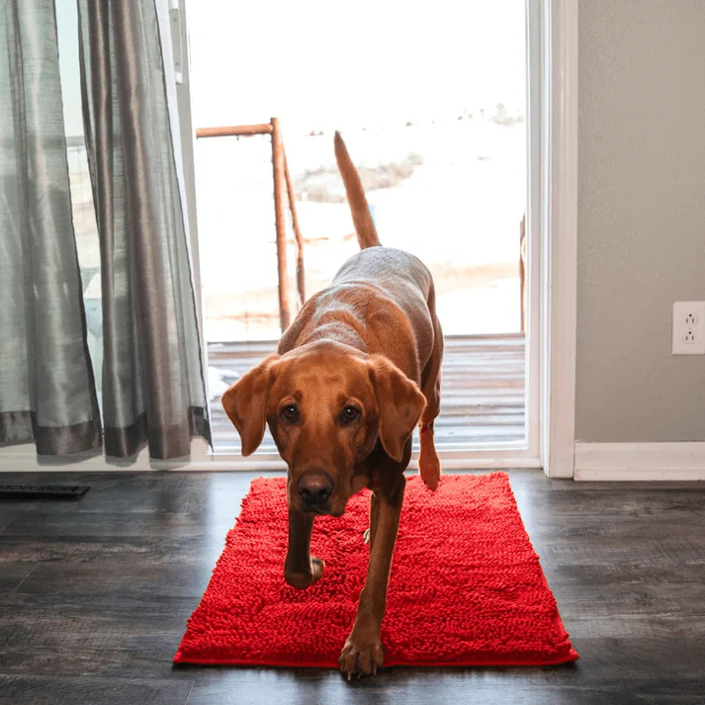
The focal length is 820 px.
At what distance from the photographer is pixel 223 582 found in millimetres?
1923

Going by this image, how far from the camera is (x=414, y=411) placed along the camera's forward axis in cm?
156

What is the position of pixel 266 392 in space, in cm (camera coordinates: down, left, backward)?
(8, 17, -158)

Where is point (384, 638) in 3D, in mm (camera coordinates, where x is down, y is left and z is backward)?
(576, -64, -1648)

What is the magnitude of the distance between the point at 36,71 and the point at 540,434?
6.43 ft

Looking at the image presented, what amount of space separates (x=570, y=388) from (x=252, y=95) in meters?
3.06

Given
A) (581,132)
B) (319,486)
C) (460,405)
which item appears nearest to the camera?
(319,486)

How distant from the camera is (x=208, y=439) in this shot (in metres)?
2.75

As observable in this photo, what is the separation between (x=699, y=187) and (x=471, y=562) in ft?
4.38

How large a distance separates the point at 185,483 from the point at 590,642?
148 centimetres

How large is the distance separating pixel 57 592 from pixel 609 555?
1.34 metres

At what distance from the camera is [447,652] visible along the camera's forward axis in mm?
1595

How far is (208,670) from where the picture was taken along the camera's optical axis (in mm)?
1597

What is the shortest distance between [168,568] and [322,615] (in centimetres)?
50

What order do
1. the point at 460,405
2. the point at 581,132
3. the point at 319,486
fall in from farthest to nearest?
the point at 460,405 > the point at 581,132 > the point at 319,486

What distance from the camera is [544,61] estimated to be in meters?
2.47

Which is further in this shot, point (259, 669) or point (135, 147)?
point (135, 147)

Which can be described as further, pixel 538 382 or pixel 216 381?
pixel 216 381

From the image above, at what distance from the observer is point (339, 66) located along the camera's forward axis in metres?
4.85

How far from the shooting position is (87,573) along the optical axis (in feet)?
6.68

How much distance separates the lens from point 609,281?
2.52 meters

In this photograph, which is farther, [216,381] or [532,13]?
[216,381]

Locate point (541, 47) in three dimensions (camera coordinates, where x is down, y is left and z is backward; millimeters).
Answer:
(-932, -578, -2504)
